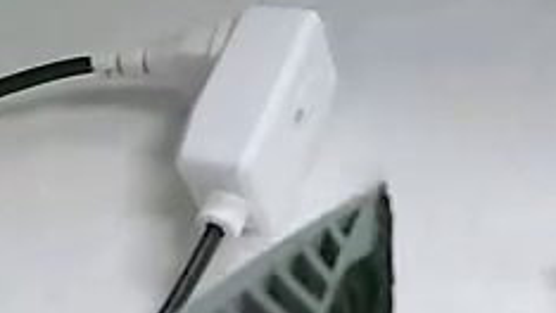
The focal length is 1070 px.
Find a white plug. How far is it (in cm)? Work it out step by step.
Position in the image: (260, 110)
Edge pixels: (218, 227), (296, 10)
Size in pixels = sqrt((296 - 218)^2 + (227 - 10)^2) = 231 px
Actual size ≈ 5.2 cm
Depth = focal length * actual size / size in pixels = 1070 * 5.2 / 231 = 24.1 cm
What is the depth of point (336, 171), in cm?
23.1
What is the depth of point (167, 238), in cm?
24.1
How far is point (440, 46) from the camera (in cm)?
25.0
